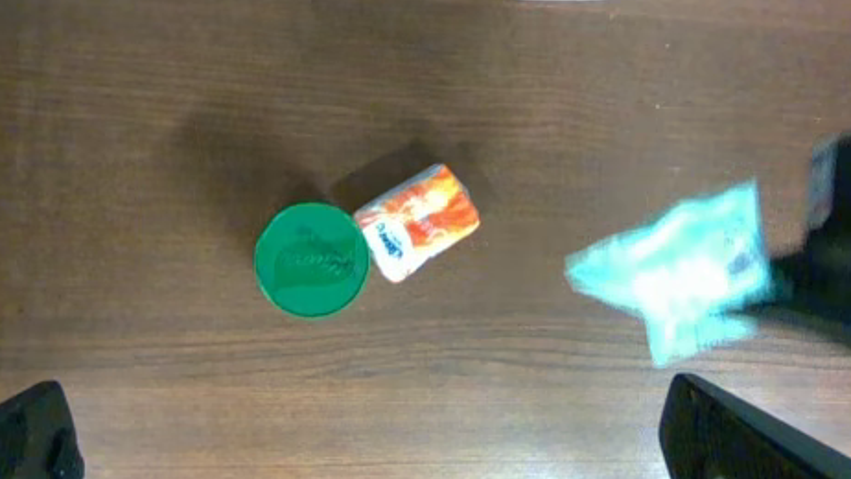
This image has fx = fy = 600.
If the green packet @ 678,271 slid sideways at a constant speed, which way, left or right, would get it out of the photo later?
left
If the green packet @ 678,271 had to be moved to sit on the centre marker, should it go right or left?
left
